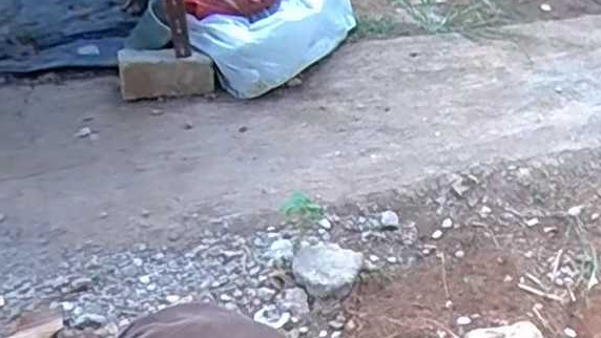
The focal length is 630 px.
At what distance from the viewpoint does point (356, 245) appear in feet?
3.752

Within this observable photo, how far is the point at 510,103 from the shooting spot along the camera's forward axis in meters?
1.545

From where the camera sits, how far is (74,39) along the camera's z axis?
174.6 cm

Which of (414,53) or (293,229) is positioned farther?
(414,53)

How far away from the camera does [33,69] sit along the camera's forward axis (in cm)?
159.2

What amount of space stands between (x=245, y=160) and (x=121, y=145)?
0.258 metres

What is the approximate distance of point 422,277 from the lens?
1094mm

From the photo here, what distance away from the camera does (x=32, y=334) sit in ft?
3.072

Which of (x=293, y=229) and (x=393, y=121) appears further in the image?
(x=393, y=121)

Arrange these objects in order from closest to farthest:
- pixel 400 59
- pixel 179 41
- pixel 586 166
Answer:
1. pixel 586 166
2. pixel 179 41
3. pixel 400 59

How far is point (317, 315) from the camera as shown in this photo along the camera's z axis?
1.009 metres

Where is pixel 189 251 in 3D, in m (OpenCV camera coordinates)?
(-0.193, 0.147, 1.115)

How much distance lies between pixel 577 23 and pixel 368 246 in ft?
4.259

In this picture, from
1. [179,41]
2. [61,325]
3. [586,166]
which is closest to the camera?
[61,325]

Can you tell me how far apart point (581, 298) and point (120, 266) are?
0.785m

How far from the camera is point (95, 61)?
1.597m

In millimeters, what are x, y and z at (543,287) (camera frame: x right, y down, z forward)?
(426, 207, 1063)

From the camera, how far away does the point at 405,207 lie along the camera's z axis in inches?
48.17

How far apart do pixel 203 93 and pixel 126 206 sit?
0.424 metres

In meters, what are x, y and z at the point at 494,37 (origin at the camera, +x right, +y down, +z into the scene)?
(0.575, -0.387, 1.848)

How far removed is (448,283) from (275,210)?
1.131ft

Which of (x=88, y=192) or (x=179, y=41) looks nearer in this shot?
(x=88, y=192)

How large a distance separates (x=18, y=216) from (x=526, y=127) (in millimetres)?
1095
